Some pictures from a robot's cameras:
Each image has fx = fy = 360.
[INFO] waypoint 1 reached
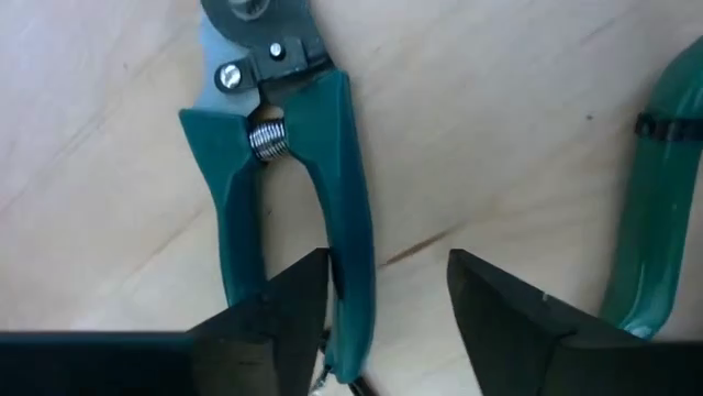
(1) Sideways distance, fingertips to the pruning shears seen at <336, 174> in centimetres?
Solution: left 1.5 cm
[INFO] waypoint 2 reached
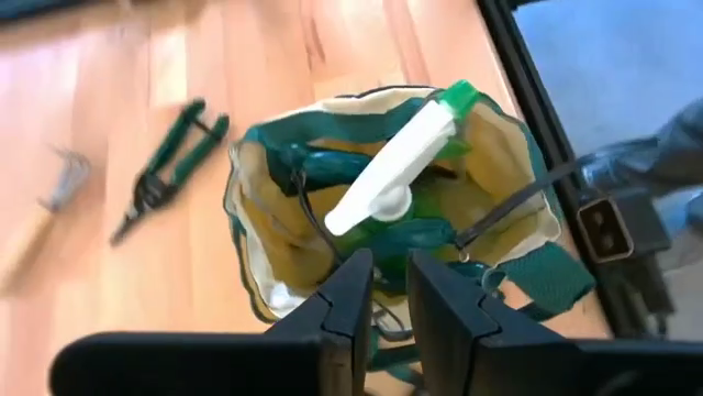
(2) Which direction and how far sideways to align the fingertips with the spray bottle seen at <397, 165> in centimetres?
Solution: right 0.9 cm
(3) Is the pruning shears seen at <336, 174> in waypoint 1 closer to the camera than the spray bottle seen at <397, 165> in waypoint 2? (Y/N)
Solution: Y
